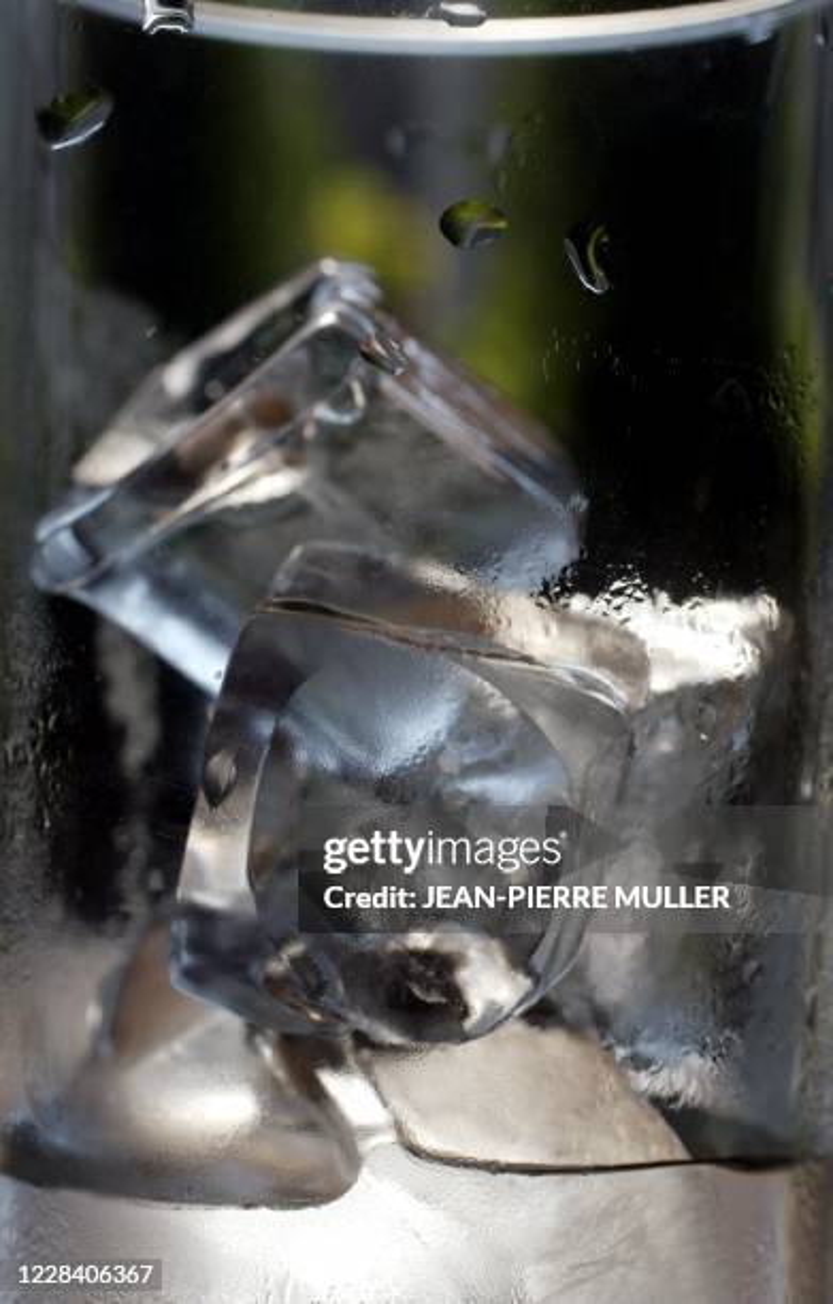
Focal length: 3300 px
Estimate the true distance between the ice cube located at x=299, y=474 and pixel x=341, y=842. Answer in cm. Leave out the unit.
2.8
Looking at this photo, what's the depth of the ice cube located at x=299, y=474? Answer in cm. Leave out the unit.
24.7
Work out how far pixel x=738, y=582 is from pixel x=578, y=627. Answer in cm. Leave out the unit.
1.6
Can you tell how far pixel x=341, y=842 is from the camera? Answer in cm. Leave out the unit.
24.4
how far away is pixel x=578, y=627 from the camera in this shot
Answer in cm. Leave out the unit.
24.4
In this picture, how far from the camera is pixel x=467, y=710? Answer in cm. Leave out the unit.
24.1
